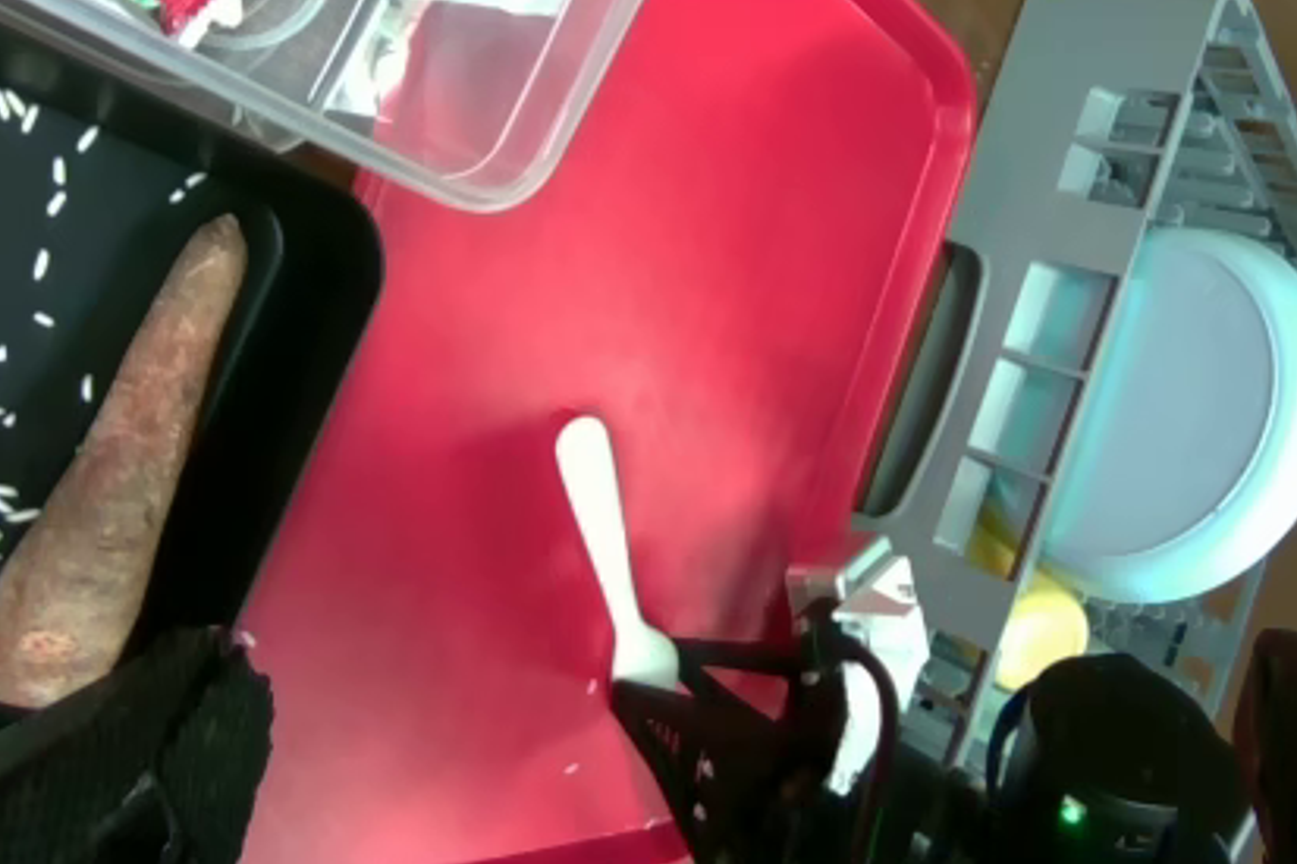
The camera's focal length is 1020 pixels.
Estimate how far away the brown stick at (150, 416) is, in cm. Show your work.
Actual span ≈ 12.4 cm
Edges: (17, 706), (238, 226)
Span in the image = √((238 − 17)² + (706 − 226)²) = 528 px
Depth = focal length × actual span ÷ span in the image = 1020 × 12.4 ÷ 528 = 24.0 cm
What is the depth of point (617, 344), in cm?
38.4
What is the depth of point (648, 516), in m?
0.418
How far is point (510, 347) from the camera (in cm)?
34.9
